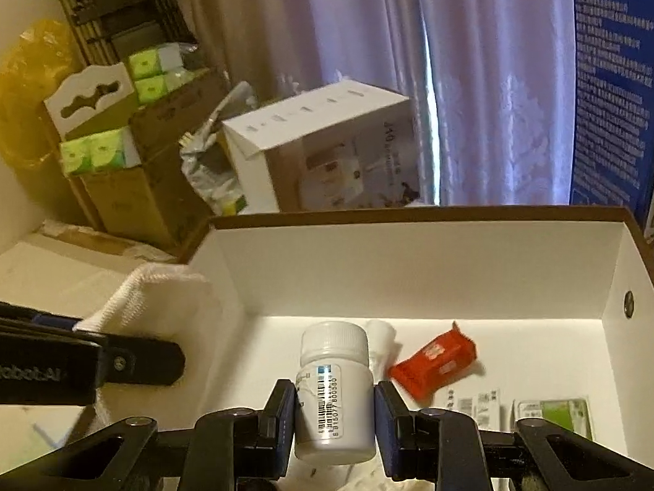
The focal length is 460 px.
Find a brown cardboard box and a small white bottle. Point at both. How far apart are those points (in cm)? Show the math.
Brown cardboard box: pixel (147, 203), depth ≈ 107.0 cm
Small white bottle: pixel (333, 432), depth ≈ 12.2 cm
Offset in the image plane ≈ 51.7 cm
Depth offset = 107.0 − 12.2 = 94.8 cm
Straight-line distance = √(offset in the image plane² + depth offset²) = √(51.7² + 94.8²) = 108.0 cm
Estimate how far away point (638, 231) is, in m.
0.267
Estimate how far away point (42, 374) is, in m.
0.105
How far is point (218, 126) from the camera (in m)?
1.060
